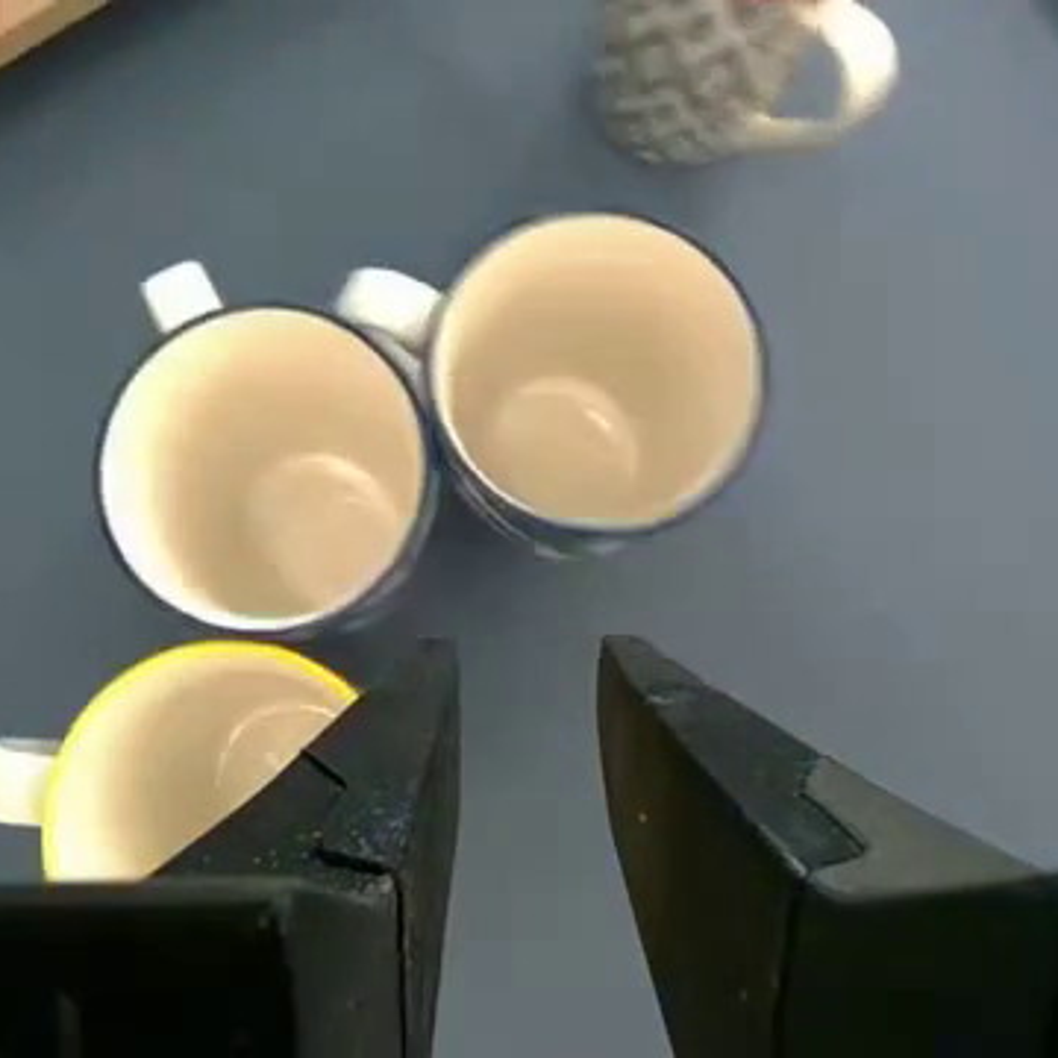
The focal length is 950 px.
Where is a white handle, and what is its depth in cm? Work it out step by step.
Pixel: (16, 759)
Edge pixels: (3, 821), (19, 740)
Apparent span = √((19 − 3)² + (821 − 740)²) = 83 px
Physical span ≈ 2.0 cm
Distance from the camera = focal length × physical span / apparent span = 950 × 2.0 / 83 = 22.9 cm
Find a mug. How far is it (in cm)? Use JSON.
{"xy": [192, 730], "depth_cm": 28.2}
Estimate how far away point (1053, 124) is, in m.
0.377
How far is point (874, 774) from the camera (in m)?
0.335
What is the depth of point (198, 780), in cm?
30.4
